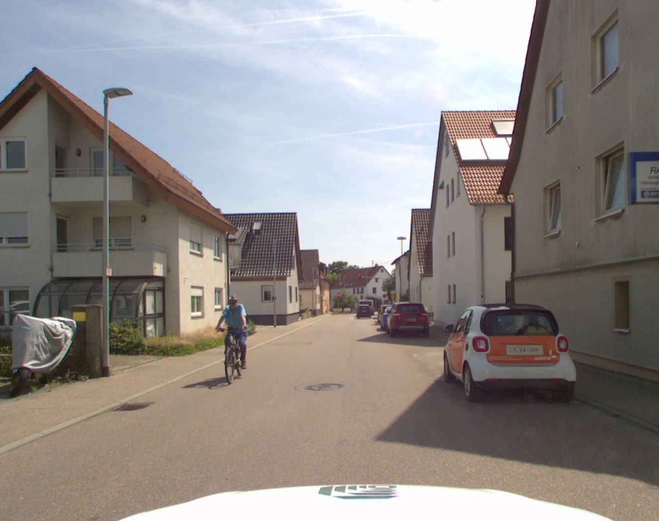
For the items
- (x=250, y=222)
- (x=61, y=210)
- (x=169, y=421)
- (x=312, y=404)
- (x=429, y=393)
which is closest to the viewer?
(x=169, y=421)

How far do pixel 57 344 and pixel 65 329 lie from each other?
2.31 ft

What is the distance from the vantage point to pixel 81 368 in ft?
35.0

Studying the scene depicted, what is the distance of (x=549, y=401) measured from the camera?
7179 mm

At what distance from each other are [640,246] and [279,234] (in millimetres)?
34546

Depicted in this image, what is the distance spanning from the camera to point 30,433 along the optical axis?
235 inches

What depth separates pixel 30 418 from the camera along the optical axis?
6.72 metres

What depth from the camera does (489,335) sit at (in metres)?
7.26

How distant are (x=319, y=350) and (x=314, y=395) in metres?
8.10

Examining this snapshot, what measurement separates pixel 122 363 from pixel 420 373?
27.8 ft

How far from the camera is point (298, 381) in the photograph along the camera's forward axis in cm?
936

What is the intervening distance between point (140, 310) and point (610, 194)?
1464 cm

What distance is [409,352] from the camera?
15139mm

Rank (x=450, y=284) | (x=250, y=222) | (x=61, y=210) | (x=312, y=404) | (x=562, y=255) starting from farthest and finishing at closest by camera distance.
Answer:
(x=250, y=222) > (x=450, y=284) > (x=61, y=210) > (x=562, y=255) > (x=312, y=404)

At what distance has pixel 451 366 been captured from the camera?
28.9ft

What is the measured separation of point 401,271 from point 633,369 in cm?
4648

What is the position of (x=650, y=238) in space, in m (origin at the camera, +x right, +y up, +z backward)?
(5.61, 0.37, -8.15)

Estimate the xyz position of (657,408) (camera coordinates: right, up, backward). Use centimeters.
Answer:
(452, -201, -623)

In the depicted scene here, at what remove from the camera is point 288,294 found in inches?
1538

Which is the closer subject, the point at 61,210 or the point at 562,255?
the point at 562,255

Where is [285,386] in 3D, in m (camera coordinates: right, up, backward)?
(-0.83, -2.38, -9.00)

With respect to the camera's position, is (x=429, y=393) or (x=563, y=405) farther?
(x=429, y=393)
